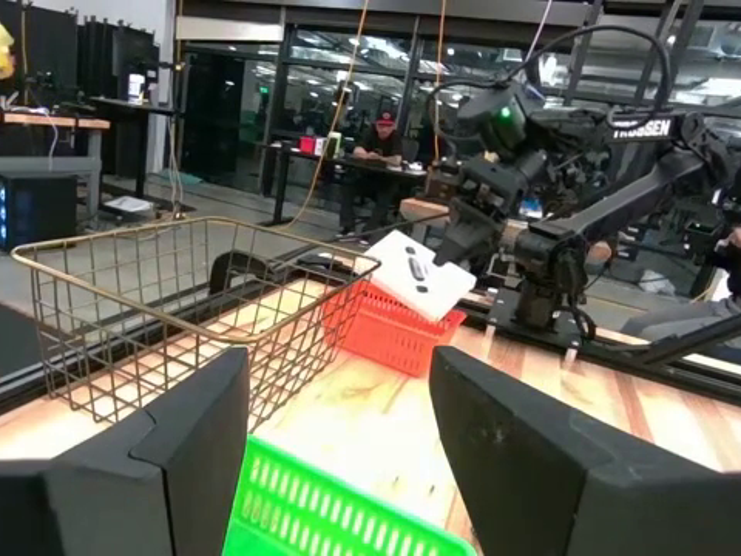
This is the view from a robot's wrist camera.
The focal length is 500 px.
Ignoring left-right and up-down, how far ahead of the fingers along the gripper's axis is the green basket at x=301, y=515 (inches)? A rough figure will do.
That'd be 5 inches.

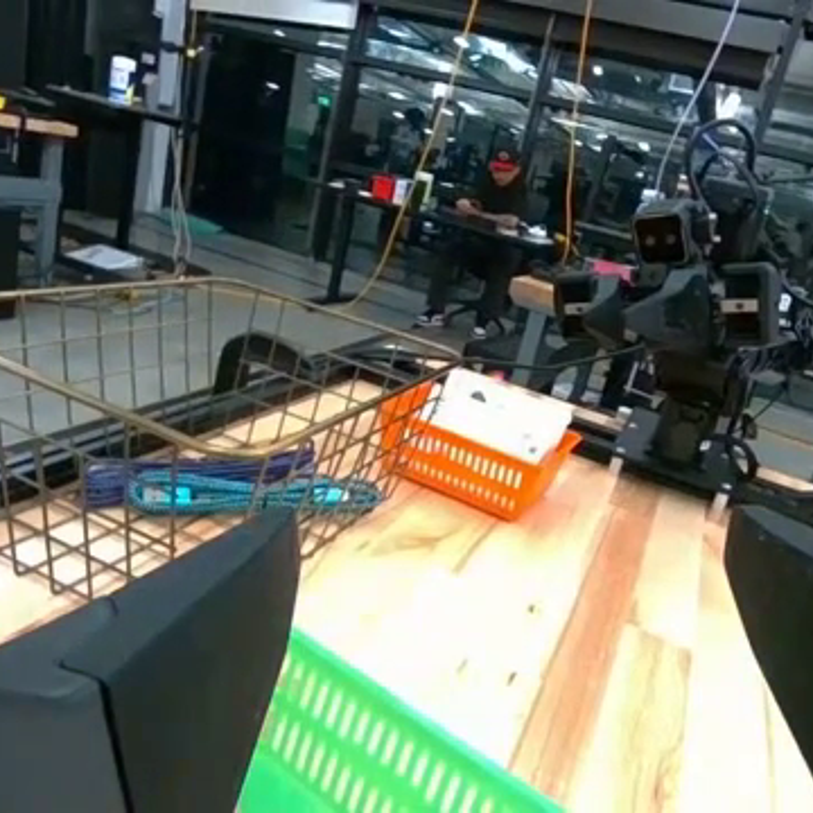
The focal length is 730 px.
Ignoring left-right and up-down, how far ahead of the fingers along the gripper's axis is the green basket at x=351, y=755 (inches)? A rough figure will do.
That'd be 5 inches.

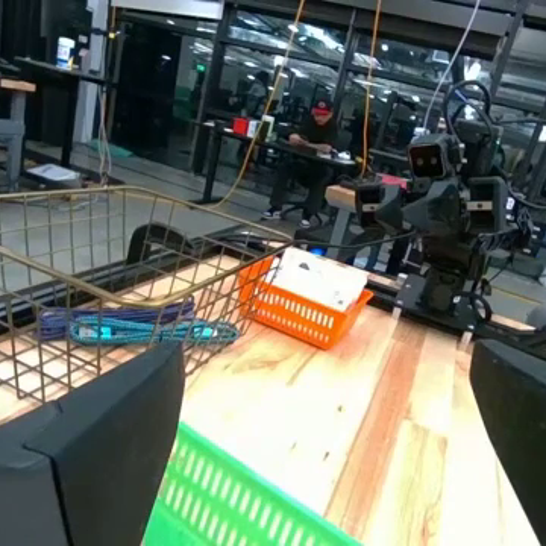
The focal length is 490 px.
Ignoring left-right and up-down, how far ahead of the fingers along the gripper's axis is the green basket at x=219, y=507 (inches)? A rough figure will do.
That'd be 5 inches.

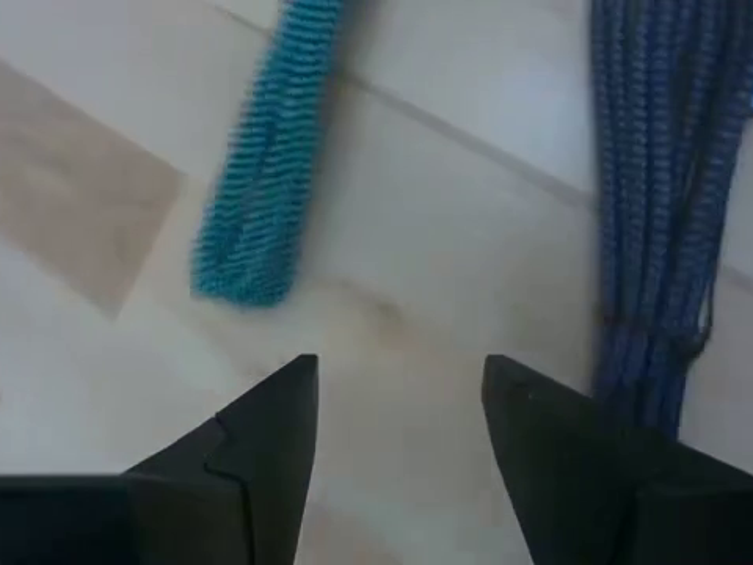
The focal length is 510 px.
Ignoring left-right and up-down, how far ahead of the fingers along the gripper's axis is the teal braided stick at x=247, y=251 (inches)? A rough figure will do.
That'd be 1 inch.

